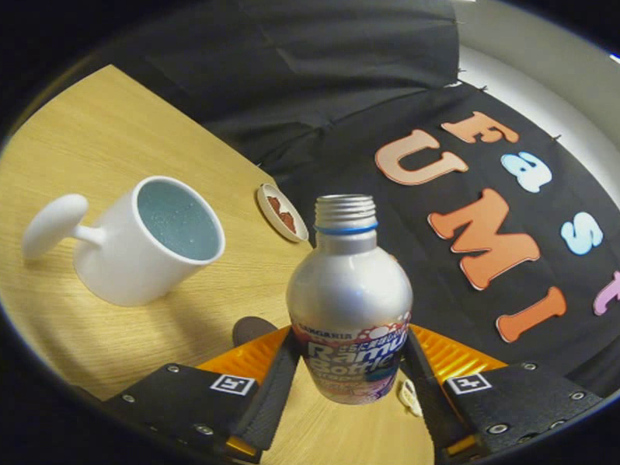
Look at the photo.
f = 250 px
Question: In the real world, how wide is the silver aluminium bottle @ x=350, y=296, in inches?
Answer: 2.3 inches

